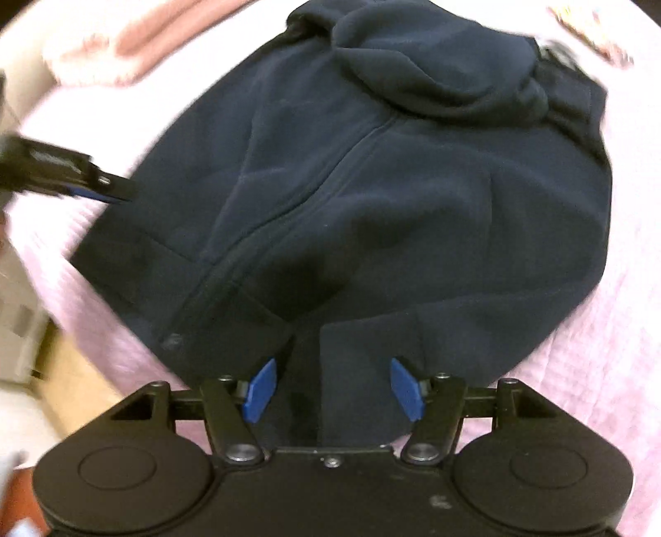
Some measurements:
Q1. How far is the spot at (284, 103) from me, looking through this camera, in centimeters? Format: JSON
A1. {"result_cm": 31.5}

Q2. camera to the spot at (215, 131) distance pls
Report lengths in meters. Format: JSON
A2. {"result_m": 0.311}

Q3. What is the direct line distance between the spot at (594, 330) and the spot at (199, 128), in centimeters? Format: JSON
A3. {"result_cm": 48.2}

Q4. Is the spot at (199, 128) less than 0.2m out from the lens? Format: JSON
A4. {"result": false}

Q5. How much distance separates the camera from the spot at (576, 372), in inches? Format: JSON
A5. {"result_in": 7.9}

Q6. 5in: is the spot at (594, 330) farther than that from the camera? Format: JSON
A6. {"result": true}

